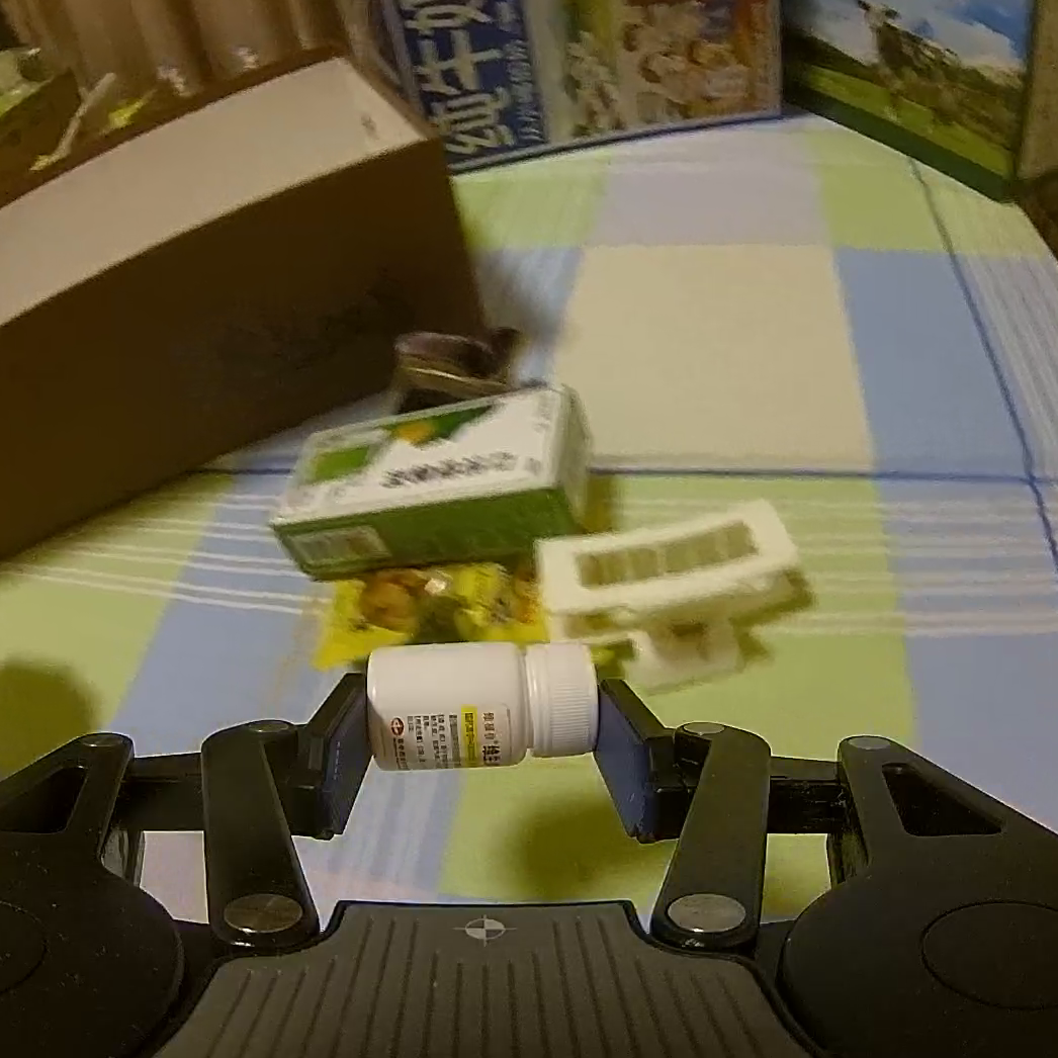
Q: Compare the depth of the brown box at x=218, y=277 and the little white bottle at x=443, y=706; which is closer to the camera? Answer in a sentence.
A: In the depth comparison of the brown box at x=218, y=277 and the little white bottle at x=443, y=706, the closer one is the little white bottle.
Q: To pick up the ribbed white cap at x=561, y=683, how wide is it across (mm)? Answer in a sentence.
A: The real-world width of the ribbed white cap at x=561, y=683 is close to 13 millimeters.
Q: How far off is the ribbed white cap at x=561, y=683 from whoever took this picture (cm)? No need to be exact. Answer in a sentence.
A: From where the picture was taken, the ribbed white cap at x=561, y=683 is about 14 centimeters away.
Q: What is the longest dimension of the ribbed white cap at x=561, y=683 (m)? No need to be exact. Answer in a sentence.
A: The overall length of the ribbed white cap at x=561, y=683 works out to 0.02 meters.
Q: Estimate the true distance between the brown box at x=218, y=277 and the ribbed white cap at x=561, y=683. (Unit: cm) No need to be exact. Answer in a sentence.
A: The segment joining the brown box at x=218, y=277 and the ribbed white cap at x=561, y=683 has a length of 24 centimeters.
